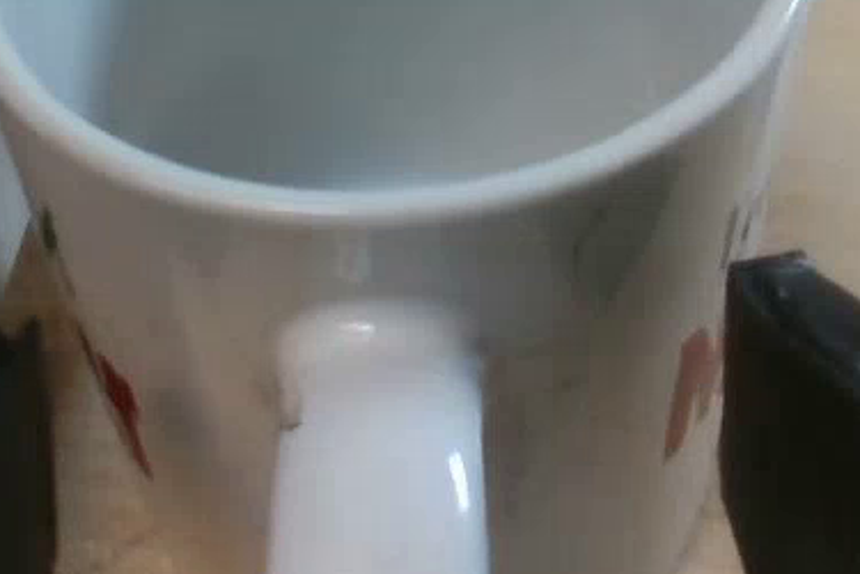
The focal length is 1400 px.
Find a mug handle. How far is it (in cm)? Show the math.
Pixel: (379, 522)
Opposite edges: (278, 455), (480, 455)
Span in the image = 480 - 278 = 202 px
Actual span ≈ 1.6 cm
Distance from the camera = focal length × actual span / span in the image = 1400 × 1.6 / 202 = 11.1 cm
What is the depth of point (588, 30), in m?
0.177
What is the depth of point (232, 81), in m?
0.192
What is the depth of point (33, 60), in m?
0.137
